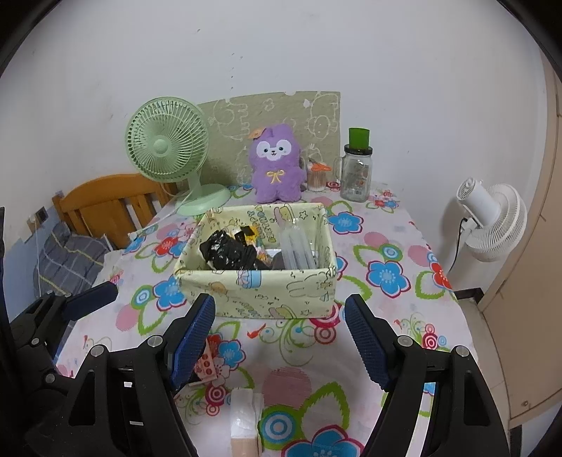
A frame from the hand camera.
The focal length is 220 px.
1. what is distance between the point at (321, 358) and the point at (262, 226)
(in inches)
8.9
2. Is the point at (384, 210) nearer to the camera than the point at (239, 147), or the other way round?
point at (384, 210)
3. From where this photo was taken, how far away is the point at (436, 235)? (in inches)
28.2
4. depth check: the point at (357, 132) beyond the point at (321, 358)? Reply YES or NO.
YES
5. What's the distance to the point at (158, 353) from the camera position? (in inches)
2.6
6. Find the depth of the point at (262, 226). (in inches)
14.4
7. Based on this photo, what's the distance between the point at (158, 353) and the point at (239, 147)? (in inches)
25.3
